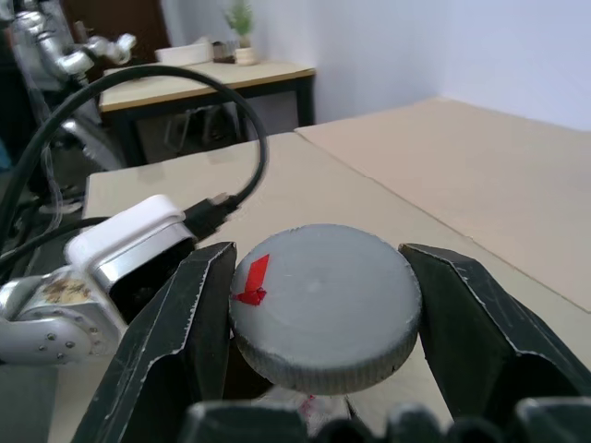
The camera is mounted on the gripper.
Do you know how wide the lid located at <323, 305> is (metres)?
0.044

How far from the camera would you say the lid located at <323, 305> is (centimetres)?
8.3

